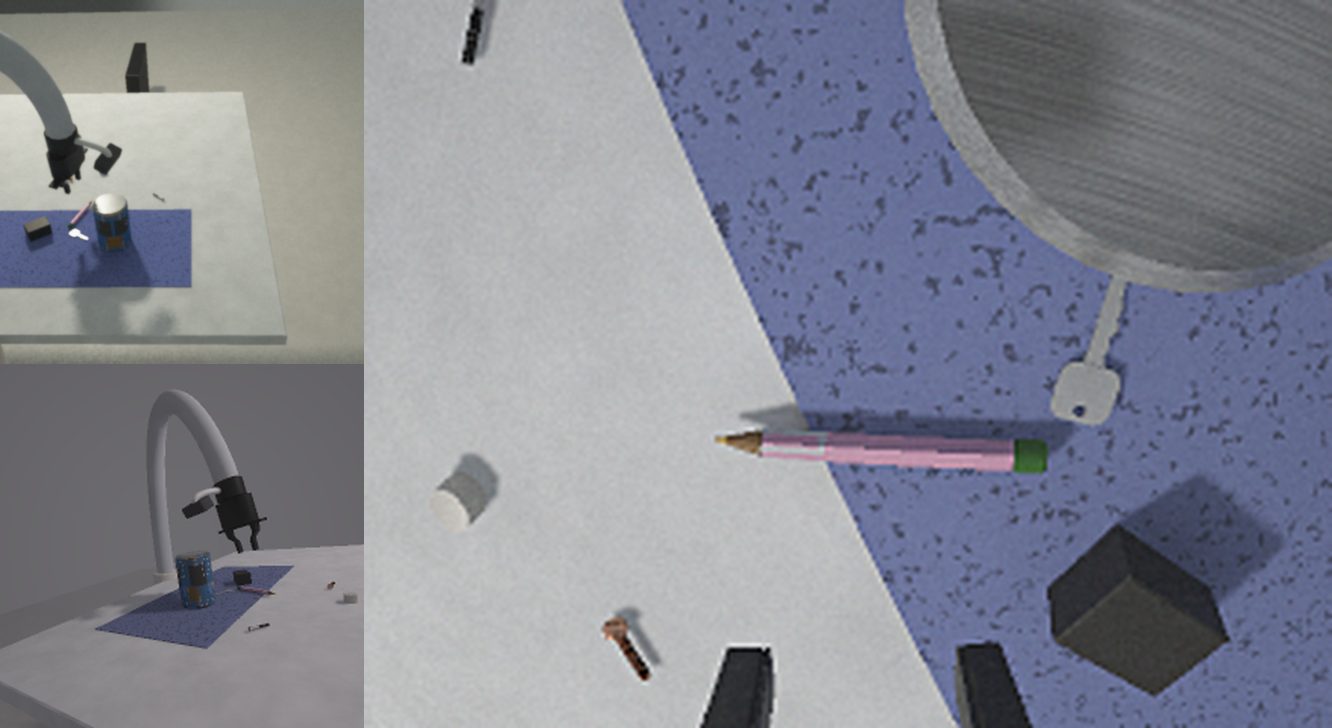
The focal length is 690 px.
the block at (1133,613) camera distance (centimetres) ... 19.4
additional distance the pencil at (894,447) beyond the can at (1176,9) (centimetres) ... 14.3
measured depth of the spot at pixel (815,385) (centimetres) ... 21.3
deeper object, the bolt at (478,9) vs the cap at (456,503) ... cap
